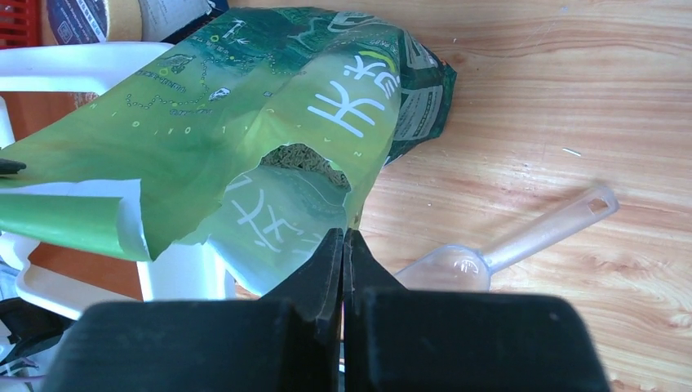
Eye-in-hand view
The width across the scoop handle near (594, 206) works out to 2.8 centimeters.
